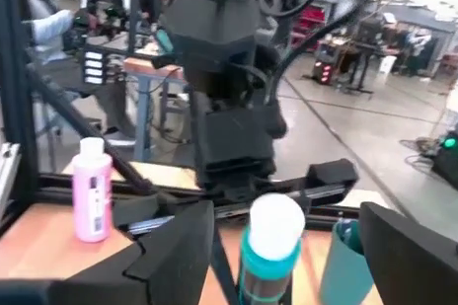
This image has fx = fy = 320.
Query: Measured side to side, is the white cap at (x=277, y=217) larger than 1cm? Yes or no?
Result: Yes
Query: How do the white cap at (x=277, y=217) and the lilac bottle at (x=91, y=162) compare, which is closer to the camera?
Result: The white cap is closer.
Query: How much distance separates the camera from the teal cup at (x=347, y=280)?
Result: 43.6cm, roughly.
